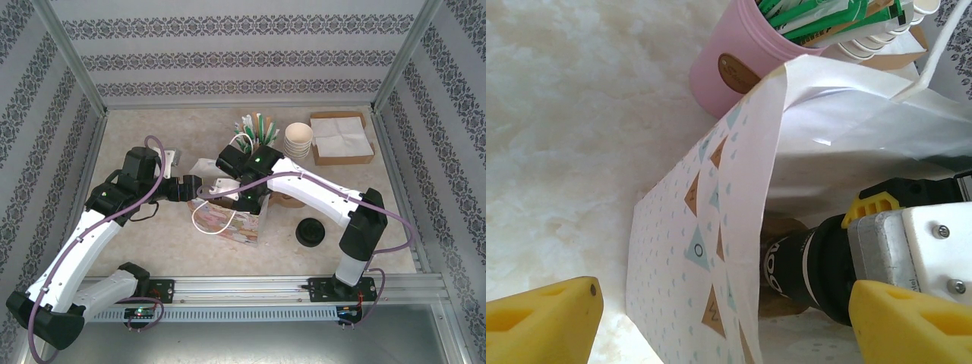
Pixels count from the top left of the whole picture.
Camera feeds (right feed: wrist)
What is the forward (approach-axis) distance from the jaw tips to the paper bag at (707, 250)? It's 3.5 centimeters.
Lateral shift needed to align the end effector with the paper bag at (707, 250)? 0.8 centimeters left to line up with the paper bag at (707, 250).
